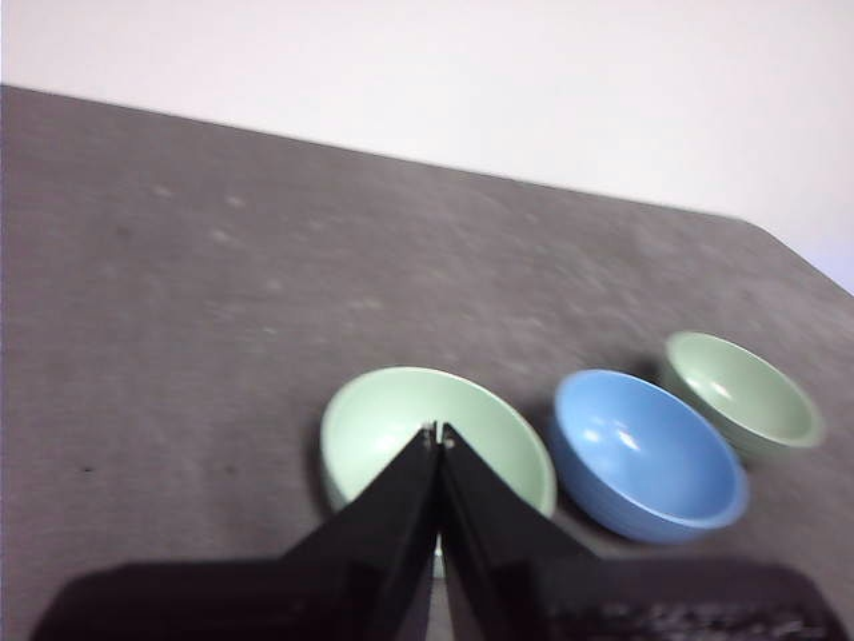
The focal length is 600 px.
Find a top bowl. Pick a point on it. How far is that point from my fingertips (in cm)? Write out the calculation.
Where the fingertips would meet: pixel (436, 443), depth ~ 13.3 cm
Top bowl: pixel (766, 417), depth ~ 55.8 cm
Ahead = object depth - fingertip depth = 55.8 - 13.3 = 42.5 cm
Right of the fingertips ~ 30.2 cm
Down from the fingertips ~ 6.1 cm
Straight-line distance = sqrt(ahead**2 + right**2 + down**2) = sqrt(42.5**2 + 30.2**2 + 6.1**2) = 52.5 cm
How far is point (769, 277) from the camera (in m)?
0.96
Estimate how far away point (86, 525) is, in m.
0.31
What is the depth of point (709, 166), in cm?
104.2
